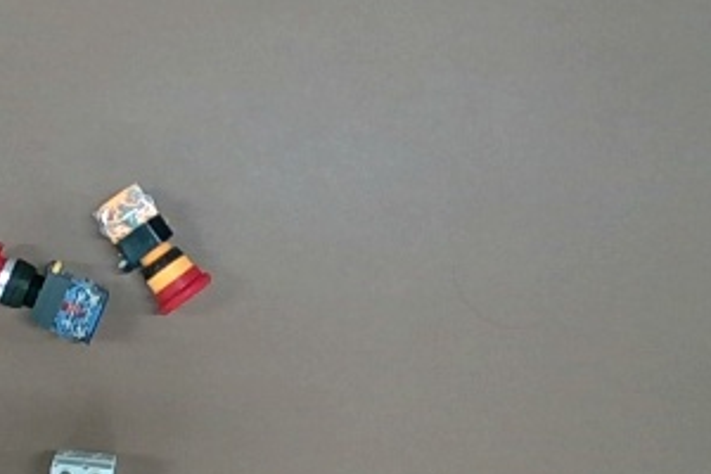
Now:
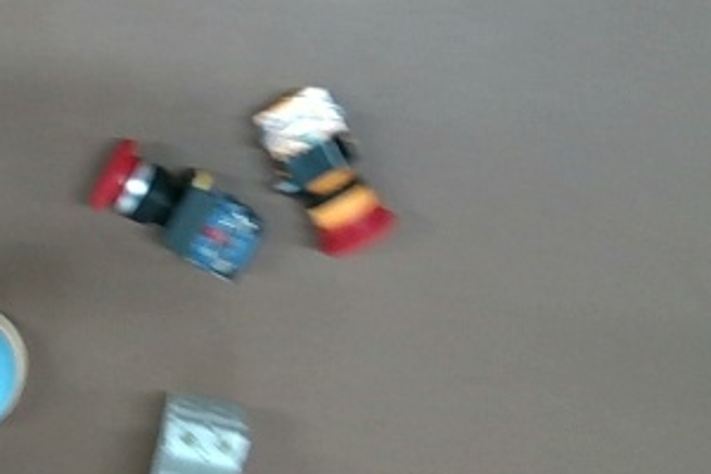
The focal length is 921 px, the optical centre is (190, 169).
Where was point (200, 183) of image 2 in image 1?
[56, 270]
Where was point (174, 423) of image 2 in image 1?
[55, 467]
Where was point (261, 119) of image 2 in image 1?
[99, 214]
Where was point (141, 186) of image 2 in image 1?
[7, 275]
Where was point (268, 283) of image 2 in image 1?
[125, 346]
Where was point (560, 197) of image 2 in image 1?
[346, 248]
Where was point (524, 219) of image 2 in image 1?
[321, 269]
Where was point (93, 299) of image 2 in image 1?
out of view
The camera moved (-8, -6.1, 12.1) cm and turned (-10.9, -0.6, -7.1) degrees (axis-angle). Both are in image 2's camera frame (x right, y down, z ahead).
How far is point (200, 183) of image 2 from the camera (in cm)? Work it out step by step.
Match in image 1: (56, 270)
Lens distortion: small
With the camera's turn undone = (56, 270) rotated by (10.9, 0.6, 7.1) degrees = (65, 78)
Disparity in x = 65 - 200 = -135 px
Pixels from centre = 65 - 190 = -125 px
Depth = (focal length * move right - pixels from centre * move ahead) / disparity = (921 * (-8) - (-125) * 12.1) / (-135) = (-7368 - (-1512.5)) / (-135) = -5855.5 / (-135) = 43.4 cm
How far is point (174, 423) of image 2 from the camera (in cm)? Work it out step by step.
Match in image 1: (55, 467)
Lens distortion: small
With the camera's turn undone = (55, 467) rotated by (10.9, 0.6, 7.1) degrees = (46, 265)
Disparity in y = 265 - 423 = -158 px
Pixels from centre = 265 - 169 = 96 px
Depth = (focal length * move down - pixels from centre * move ahead) / disparity = (921 * (-6.1) - 96 * 12.1) / (-158) = (-5618.1 - 1161.6) / (-158) = -6779.7 / (-158) = 42.9 cm
